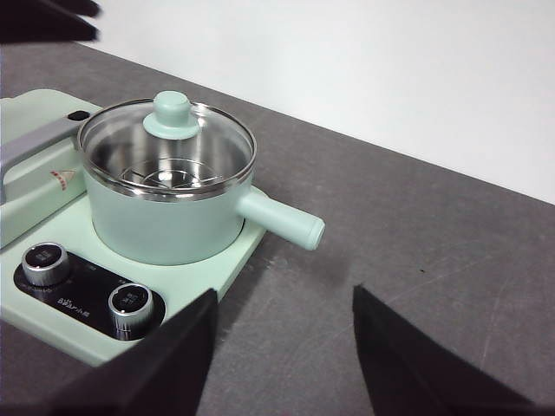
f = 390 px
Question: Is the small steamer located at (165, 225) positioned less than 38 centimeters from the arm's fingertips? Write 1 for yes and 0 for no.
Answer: 1

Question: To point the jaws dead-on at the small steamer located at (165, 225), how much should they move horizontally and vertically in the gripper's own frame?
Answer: 10.3 centimeters left; 6.4 centimeters down

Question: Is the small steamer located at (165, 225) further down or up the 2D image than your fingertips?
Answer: up

